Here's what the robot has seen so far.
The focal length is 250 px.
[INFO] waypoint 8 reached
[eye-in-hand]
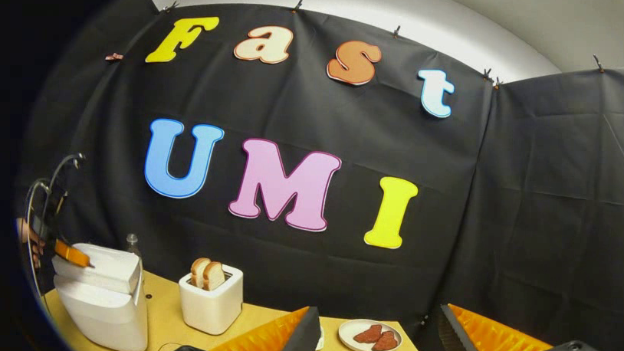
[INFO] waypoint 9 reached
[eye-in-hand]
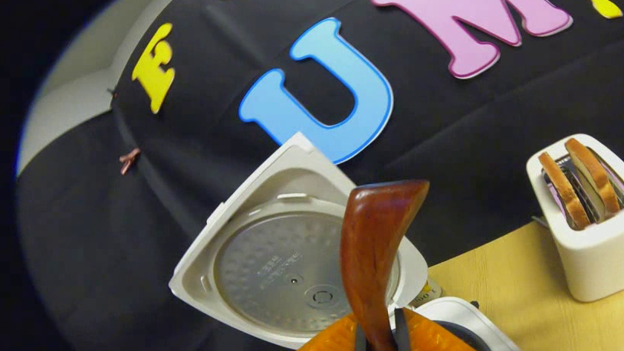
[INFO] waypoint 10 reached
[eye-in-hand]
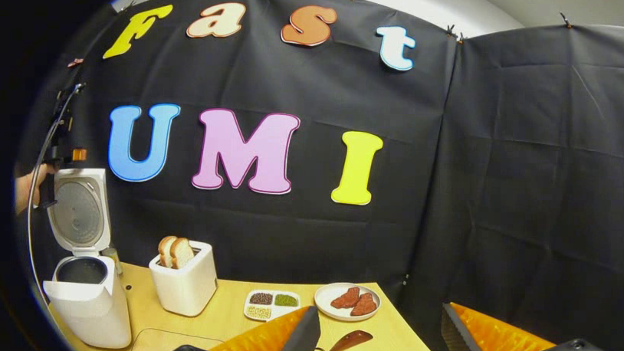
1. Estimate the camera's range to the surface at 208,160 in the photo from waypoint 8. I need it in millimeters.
846 millimeters
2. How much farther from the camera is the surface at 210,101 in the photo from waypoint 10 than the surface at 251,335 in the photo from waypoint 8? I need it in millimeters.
691 millimeters
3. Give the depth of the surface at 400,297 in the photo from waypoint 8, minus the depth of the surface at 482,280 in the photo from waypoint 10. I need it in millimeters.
200 millimeters
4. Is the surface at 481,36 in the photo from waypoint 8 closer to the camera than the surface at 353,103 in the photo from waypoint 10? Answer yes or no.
no
